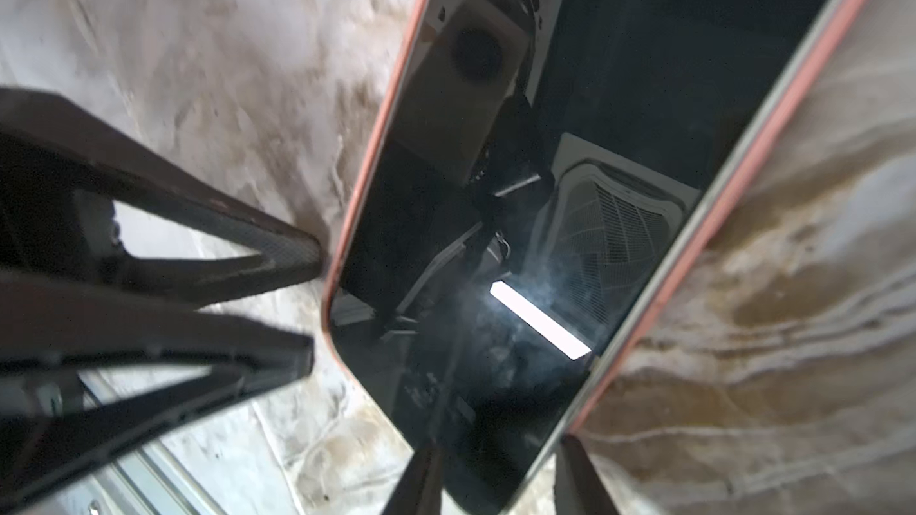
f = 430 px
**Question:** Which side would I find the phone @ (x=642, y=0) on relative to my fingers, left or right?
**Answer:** Right

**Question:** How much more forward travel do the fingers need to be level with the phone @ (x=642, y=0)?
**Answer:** ~25 mm

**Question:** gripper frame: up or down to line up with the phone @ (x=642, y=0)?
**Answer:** Up

